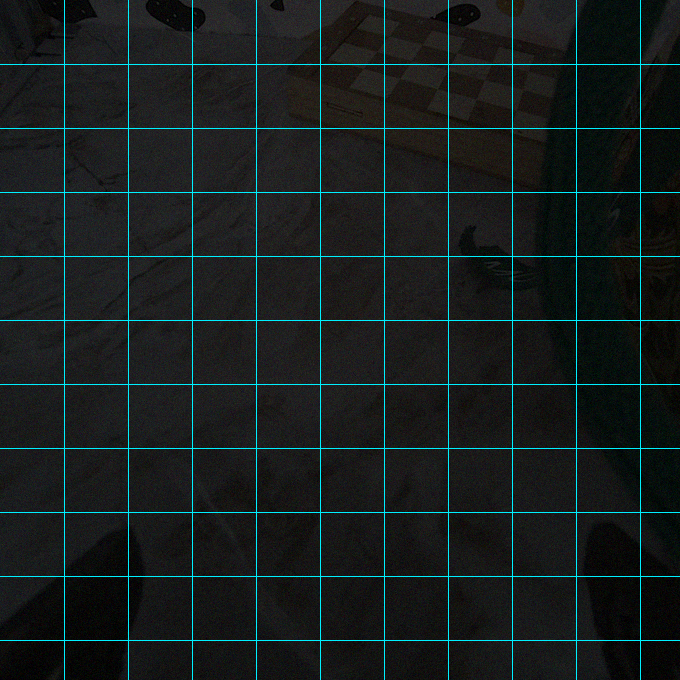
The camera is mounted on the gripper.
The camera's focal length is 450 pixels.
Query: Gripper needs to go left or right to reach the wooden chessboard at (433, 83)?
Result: right
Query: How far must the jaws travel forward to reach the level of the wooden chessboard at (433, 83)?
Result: 24.7 centimetres
